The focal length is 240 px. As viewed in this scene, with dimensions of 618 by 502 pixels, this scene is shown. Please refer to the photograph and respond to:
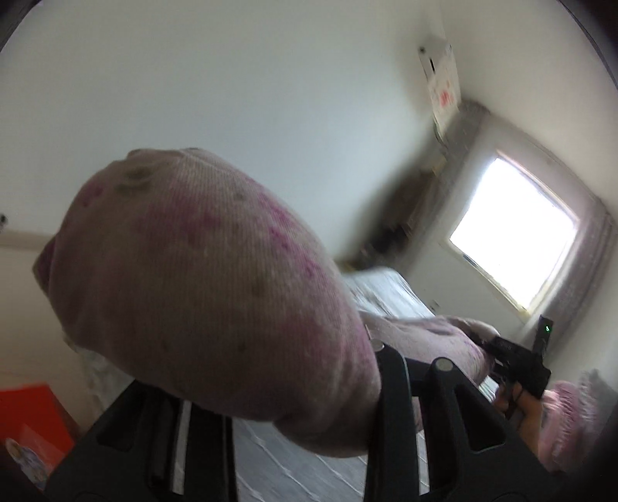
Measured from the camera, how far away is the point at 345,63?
3.258 ft

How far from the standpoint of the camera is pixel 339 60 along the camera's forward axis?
0.961 meters

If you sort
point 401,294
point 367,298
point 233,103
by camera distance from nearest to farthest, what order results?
point 233,103
point 367,298
point 401,294

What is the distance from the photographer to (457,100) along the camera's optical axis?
1.693 metres

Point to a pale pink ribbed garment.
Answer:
(201, 293)

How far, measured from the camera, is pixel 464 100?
6.312ft

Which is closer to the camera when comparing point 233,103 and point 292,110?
point 233,103

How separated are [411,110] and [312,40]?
118.2 centimetres

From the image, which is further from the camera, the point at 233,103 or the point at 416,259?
the point at 416,259

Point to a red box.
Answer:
[31, 416]

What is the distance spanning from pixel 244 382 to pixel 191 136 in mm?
1012

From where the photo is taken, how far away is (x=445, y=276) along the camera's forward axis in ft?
7.204

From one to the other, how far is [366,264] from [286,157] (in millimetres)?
1634

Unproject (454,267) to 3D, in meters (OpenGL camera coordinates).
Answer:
(1.675, -0.256, -2.150)

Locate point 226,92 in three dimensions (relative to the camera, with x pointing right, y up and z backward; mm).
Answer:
(-297, 616, -793)

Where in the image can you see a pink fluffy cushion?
(567, 416)

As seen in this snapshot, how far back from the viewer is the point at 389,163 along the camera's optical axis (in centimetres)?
187.1

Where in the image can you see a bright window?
[513,231]

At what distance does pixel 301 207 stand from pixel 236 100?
0.854 m

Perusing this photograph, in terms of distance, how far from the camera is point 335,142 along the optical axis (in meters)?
1.356

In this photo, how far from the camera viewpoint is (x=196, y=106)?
759mm
